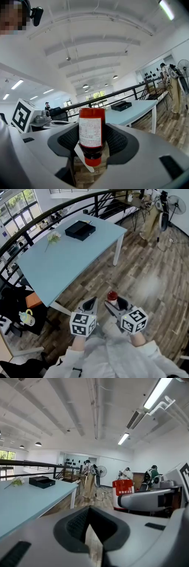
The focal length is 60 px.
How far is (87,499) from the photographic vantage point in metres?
2.05

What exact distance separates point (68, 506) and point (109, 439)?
4.70 meters

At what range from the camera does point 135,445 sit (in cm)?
369.5

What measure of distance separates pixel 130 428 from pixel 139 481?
290.4 cm

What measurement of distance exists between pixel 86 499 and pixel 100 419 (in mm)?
3550

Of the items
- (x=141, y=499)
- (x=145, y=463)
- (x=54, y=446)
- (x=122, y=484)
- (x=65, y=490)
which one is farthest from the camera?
(x=54, y=446)

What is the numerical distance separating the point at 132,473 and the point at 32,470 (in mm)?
8484

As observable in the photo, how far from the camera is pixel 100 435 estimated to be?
406.1 cm

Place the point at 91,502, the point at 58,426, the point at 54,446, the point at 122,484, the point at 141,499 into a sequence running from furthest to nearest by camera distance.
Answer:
the point at 54,446, the point at 58,426, the point at 91,502, the point at 122,484, the point at 141,499

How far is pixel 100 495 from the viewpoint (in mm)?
2722

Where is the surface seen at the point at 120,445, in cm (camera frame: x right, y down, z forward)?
(198.0, -203.3, 435.9)

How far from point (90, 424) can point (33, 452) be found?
6208mm

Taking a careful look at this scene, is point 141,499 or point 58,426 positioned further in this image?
point 58,426

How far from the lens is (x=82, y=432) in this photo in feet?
13.30

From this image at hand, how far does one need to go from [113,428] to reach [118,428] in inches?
10.75

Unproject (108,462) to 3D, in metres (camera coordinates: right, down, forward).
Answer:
(0.971, -0.733, 4.446)

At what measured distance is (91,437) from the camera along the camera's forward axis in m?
4.49

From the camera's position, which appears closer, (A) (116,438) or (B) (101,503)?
(B) (101,503)

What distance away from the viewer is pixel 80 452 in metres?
4.54

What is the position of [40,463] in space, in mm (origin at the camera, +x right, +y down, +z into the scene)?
(-1110, -203, 1029)

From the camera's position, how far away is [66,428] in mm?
3724

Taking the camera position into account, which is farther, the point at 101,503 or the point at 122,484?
the point at 101,503

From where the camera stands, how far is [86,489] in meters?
2.24
